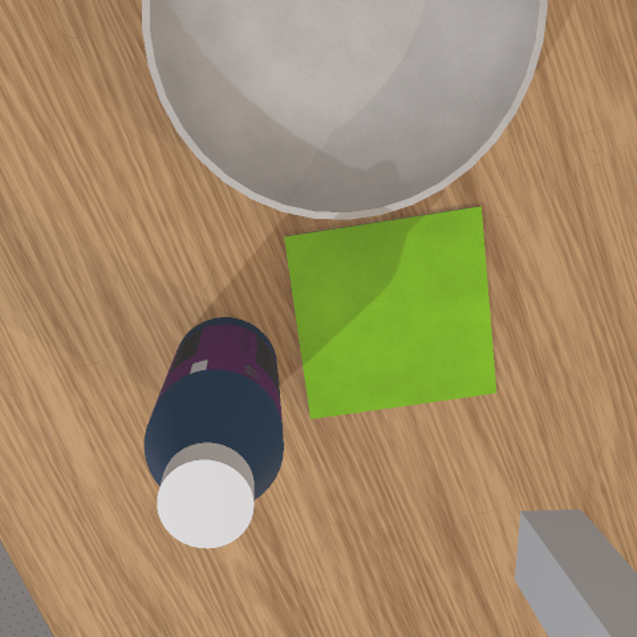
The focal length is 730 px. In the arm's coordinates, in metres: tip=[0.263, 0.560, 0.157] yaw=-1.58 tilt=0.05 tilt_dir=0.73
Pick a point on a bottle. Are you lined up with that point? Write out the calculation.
Bottle: pixel (215, 431)
Going straight down, the gripper lands at: (254, 291)
Gap right in the picture: about -0.013 m
Gap up in the picture: about -0.022 m
Picture right, in the arm's axes = (cos(yaw), sin(yaw)) = (cos(-1.58), sin(-1.58)) = (-0.009, -1.000)
Picture up, in the arm's axes = (-sin(yaw), cos(yaw)) = (1.000, -0.009)
Move = gap right * picture right + gap up * picture up = -0.013 * (-0.009, -1.000) + (-0.022) * (1.000, -0.009) = (-0.022, 0.013) m
Goal = tip + move = (0.263, 0.560) + (-0.022, 0.013) = (0.241, 0.573) m
Length of the move = sqrt((-0.022)^2 + 0.013^2) = 0.026 m
Lined up (within 0.02 m)? 0.026 >= 0.02, so no
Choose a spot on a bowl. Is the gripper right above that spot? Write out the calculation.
Bowl: pixel (341, 93)
Going straight down, the gripper lands at: (254, 291)
Gap right in the picture: about 0.041 m
Gap up in the picture: about 0.090 m
Picture right, in the arm's axes = (cos(yaw), sin(yaw)) = (cos(-1.58), sin(-1.58)) = (-0.009, -1.000)
Picture up, in the arm's axes = (-sin(yaw), cos(yaw)) = (1.000, -0.009)
Move = gap right * picture right + gap up * picture up = 0.041 * (-0.009, -1.000) + 0.090 * (1.000, -0.009) = (0.090, -0.042) m
Goal = tip + move = (0.263, 0.560) + (0.090, -0.042) = (0.353, 0.518) m
Length of the move = sqrt(0.090^2 + (-0.042)^2) = 0.099 m
Lined up (within 0.02 m)? 0.099 >= 0.02, so no
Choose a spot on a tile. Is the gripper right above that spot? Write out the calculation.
Tile: pixel (393, 312)
Going straight down, the gripper lands at: (254, 291)
Gap right in the picture: about 0.066 m
Gap up in the picture: about -0.011 m
Picture right, in the arm's axes = (cos(yaw), sin(yaw)) = (cos(-1.58), sin(-1.58)) = (-0.009, -1.000)
Picture up, in the arm's axes = (-sin(yaw), cos(yaw)) = (1.000, -0.009)
Move = gap right * picture right + gap up * picture up = 0.066 * (-0.009, -1.000) + (-0.011) * (1.000, -0.009) = (-0.012, -0.066) m
Goal = tip + move = (0.263, 0.560) + (-0.012, -0.066) = (0.251, 0.494) m
Length of the move = sqrt((-0.012)^2 + (-0.066)^2) = 0.067 m
Lined up (within 0.02 m)? 0.067 >= 0.02, so no
